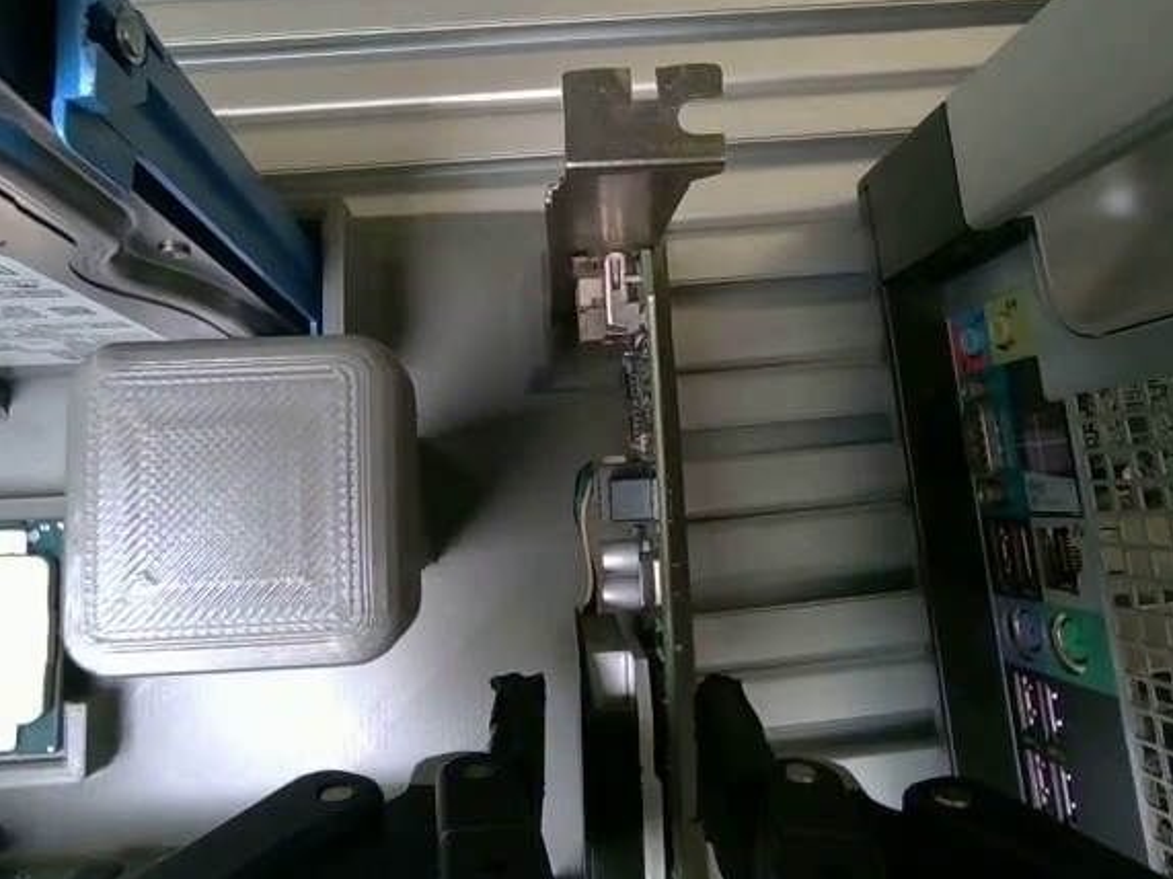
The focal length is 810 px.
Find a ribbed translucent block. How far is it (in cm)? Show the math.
Location: (241, 500)
Edge pixels: (234, 341), (246, 668)
Span in the image = √((246 - 234)² + (668 - 341)²) = 327 px
True span ≈ 2.7 cm
Distance from the camera = focal length × true span / span in the image = 810 × 2.7 / 327 = 6.7 cm
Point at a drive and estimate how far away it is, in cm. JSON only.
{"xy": [3, 237], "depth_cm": 10.4}
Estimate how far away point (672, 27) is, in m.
0.234
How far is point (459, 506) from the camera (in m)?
0.207
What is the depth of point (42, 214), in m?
0.099
